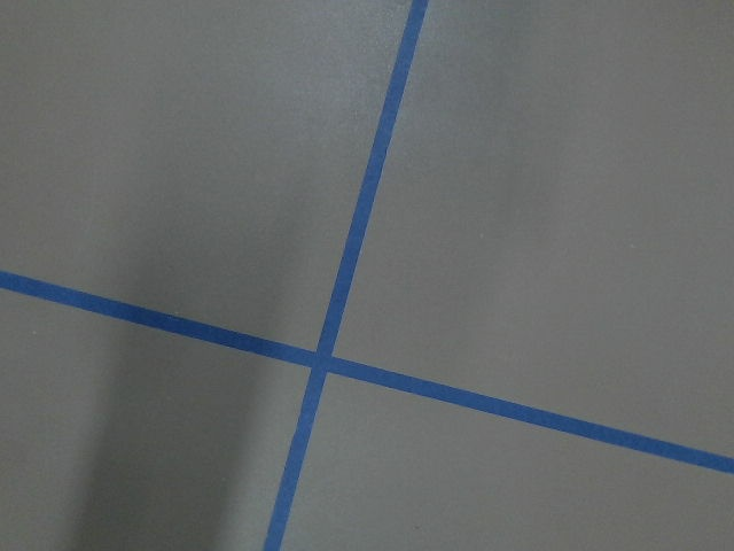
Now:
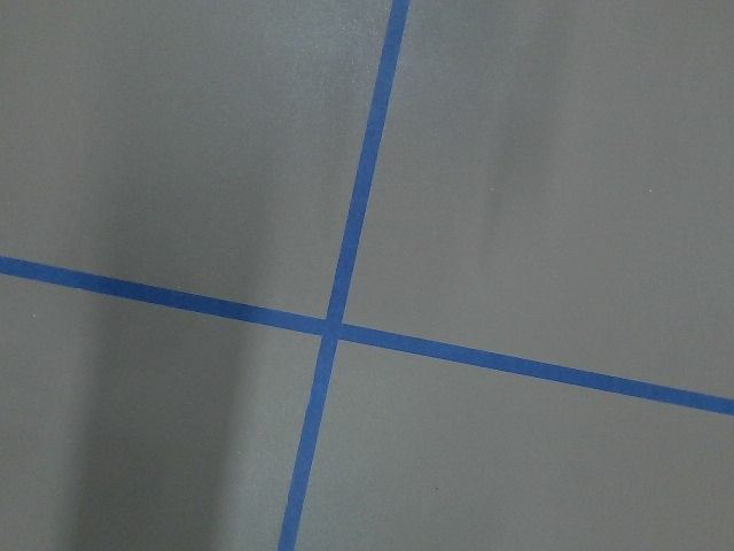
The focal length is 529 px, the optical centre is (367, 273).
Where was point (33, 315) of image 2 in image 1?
[36, 331]
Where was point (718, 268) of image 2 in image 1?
[698, 322]
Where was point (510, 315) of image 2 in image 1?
[495, 357]
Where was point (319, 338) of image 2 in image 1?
[308, 369]
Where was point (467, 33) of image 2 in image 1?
[463, 92]
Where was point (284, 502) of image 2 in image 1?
[264, 532]
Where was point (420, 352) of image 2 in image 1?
[406, 389]
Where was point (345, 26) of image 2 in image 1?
[351, 80]
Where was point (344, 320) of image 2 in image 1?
[334, 354]
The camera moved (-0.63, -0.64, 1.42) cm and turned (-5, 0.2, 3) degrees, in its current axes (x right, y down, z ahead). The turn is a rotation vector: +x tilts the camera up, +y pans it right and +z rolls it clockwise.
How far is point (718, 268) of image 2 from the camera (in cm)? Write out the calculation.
Match in image 1: (698, 322)
Lens distortion: small
Corrected for the turn = (698, 322) rotated by (5, -0.2, -3) degrees = (695, 258)
Disparity in x = 695 - 718 = -23 px
Pixels from centre = 695 - 367 = 328 px
Depth = (focal length * move right - pixels from centre * move ahead) / disparity = (529 * (-0.63) - 328 * 1.42) / (-23) = (-333.27 - 465.76) / (-23) = -799.03 / (-23) = 34.7 cm
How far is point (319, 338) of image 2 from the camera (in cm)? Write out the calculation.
Match in image 1: (308, 369)
Lens distortion: small
Corrected for the turn = (308, 369) rotated by (5, -0.2, -3) degrees = (311, 325)
Disparity in y = 325 - 338 = -13 px
Pixels from centre = 325 - 273 = 52 px
Depth = (focal length * move down - pixels from centre * move ahead) / disparity = (529 * (-0.64) - 52 * 1.42) / (-13) = (-338.56 - 73.84) / (-13) = -412.4 / (-13) = 31.7 cm
